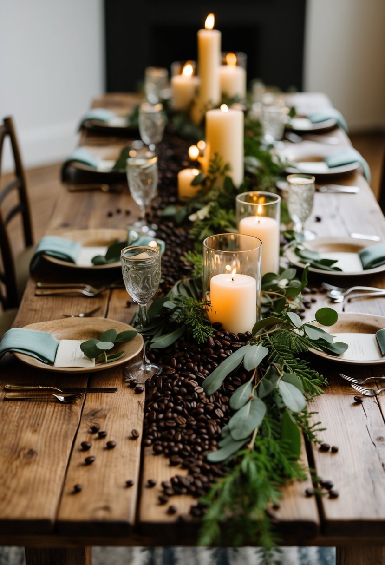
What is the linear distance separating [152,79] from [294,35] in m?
2.63

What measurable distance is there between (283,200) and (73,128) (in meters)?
3.68

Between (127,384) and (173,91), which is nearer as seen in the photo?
(127,384)

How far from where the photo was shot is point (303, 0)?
5.07 metres

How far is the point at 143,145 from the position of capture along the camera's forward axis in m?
2.54

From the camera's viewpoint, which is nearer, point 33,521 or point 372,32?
point 33,521

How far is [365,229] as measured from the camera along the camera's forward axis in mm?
1746

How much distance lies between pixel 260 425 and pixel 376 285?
610 mm

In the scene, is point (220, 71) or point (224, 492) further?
point (220, 71)

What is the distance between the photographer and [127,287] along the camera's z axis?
116 centimetres

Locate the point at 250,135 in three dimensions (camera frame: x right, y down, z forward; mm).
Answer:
(214, -542, 2391)

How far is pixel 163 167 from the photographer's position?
2.21 meters

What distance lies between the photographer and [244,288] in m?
1.16

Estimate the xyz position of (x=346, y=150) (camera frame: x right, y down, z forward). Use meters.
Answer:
(0.54, -0.46, 2.27)

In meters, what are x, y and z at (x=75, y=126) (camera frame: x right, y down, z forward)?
(-0.94, -1.25, 5.21)

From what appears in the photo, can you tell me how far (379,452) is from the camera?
0.93 meters

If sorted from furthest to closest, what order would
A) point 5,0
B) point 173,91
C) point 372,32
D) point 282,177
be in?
point 372,32, point 5,0, point 173,91, point 282,177

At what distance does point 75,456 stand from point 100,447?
0.13 ft

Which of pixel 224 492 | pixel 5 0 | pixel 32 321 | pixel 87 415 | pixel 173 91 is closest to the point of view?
pixel 224 492

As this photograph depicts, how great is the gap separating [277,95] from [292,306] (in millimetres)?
1944

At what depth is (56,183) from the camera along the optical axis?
4.62 meters

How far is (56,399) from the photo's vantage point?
107 centimetres

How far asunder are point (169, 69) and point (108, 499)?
5.22 meters
